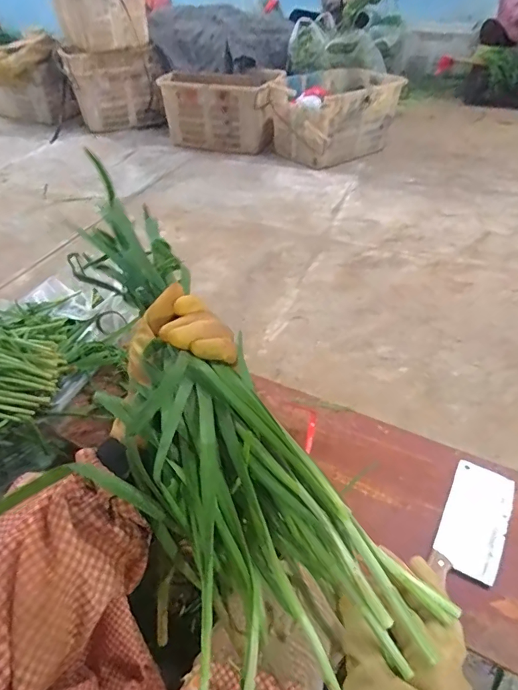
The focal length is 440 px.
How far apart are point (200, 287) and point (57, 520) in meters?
1.447

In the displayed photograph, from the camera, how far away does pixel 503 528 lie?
0.601m

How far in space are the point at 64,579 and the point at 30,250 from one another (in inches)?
72.13

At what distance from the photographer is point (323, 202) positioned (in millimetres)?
2316

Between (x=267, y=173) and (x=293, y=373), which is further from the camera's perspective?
(x=267, y=173)

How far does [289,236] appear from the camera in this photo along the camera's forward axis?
204.4 centimetres

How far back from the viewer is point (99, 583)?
30.2cm

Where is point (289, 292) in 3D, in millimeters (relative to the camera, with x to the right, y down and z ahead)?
(114, -193, 1689)

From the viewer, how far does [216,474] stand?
293 mm

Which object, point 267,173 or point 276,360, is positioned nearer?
point 276,360

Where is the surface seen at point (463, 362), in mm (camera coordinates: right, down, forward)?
(639, 60, 1390)

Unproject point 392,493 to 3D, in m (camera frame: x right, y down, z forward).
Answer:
(0.199, 0.222, 0.645)

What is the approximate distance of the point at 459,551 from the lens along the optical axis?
0.577 metres

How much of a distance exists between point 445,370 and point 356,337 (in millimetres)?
300

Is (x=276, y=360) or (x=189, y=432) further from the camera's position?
(x=276, y=360)

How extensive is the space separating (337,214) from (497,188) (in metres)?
0.915

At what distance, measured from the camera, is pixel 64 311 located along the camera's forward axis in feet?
2.946

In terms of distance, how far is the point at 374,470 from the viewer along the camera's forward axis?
674 mm

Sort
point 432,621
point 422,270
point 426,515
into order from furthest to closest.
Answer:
point 422,270 > point 426,515 > point 432,621

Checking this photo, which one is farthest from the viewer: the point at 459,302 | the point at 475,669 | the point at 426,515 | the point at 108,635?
the point at 459,302

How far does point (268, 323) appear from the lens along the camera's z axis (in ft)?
5.063

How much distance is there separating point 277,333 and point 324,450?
0.841 meters

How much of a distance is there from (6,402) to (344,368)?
97.5 cm
